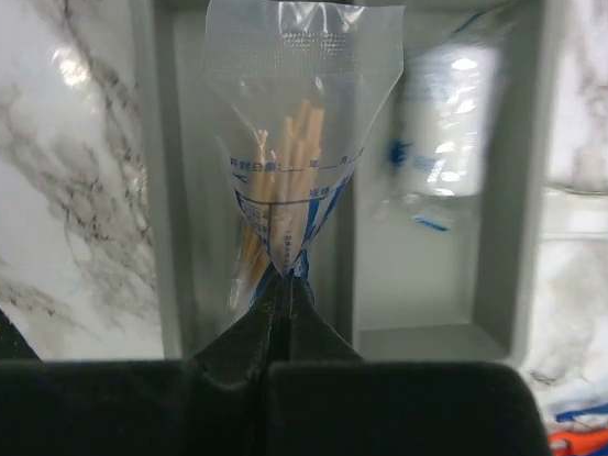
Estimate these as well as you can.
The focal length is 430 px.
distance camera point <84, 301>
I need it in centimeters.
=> 18.7cm.
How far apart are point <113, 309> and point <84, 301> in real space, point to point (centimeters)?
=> 1.3cm.
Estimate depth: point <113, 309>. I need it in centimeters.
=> 18.9cm.
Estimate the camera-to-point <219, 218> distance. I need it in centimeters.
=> 18.3cm.
